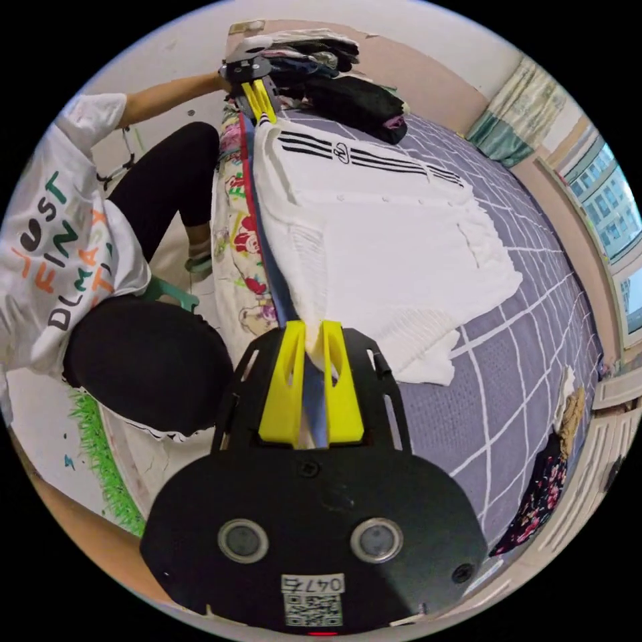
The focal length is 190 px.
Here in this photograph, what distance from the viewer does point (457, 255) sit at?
0.290 meters

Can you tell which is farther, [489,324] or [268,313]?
[489,324]

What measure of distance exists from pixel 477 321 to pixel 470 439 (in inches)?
8.12

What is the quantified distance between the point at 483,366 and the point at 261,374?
354 mm

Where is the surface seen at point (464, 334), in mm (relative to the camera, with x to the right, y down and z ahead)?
(239, 17, 259)

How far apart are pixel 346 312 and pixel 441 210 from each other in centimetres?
34.7

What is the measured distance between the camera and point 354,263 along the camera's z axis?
0.811 feet

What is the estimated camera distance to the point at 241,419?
0.062 m

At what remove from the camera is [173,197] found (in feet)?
1.013

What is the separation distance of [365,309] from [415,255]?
14.0 cm

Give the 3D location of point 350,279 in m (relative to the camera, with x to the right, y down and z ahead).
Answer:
(0.038, -0.059, 0.240)

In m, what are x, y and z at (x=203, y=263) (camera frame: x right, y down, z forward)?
(-0.476, -0.248, 0.647)

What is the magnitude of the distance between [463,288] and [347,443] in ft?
1.120

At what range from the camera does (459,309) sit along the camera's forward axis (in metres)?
0.260

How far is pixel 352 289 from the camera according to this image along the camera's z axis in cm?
23.7

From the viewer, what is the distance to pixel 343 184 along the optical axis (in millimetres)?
287

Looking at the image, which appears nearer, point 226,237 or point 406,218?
point 226,237

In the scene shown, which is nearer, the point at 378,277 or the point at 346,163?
the point at 378,277

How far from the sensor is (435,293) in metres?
0.259

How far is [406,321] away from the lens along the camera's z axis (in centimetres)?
23.4

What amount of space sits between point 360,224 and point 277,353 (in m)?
0.259
